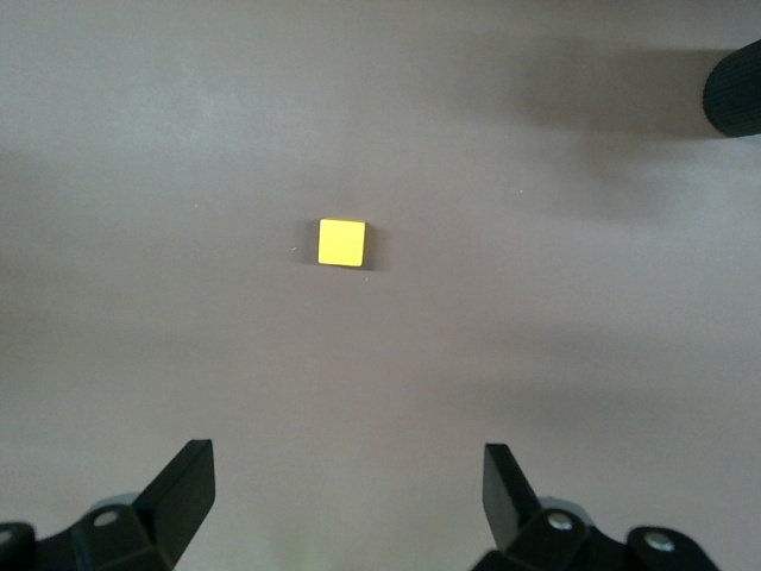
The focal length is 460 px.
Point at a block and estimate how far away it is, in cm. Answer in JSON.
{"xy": [341, 237], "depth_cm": 52.3}
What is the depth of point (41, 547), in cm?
10.3
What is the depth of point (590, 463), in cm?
61.4
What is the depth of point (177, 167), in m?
0.562
